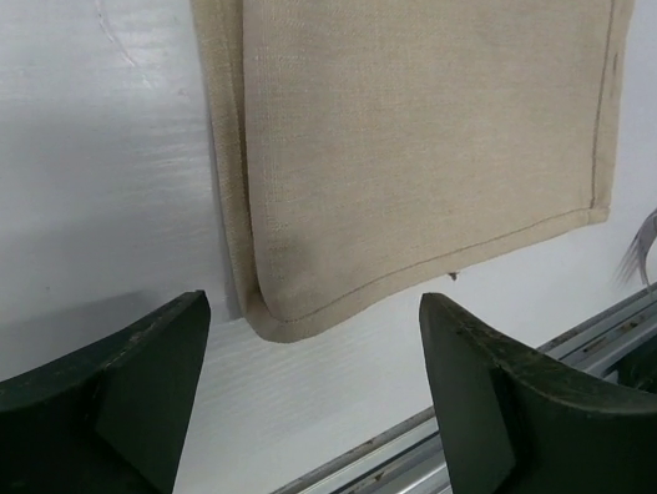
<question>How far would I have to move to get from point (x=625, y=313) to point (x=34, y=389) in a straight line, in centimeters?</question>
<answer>40cm</answer>
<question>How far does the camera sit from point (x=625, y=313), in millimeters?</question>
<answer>368mm from the camera.</answer>
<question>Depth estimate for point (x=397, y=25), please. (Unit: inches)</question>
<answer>Roughly 8in.</answer>
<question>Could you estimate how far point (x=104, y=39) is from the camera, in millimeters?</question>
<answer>About 143mm.</answer>
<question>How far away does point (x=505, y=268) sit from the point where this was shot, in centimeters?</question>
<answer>I'd estimate 27cm.</answer>
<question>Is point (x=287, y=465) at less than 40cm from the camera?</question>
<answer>yes</answer>
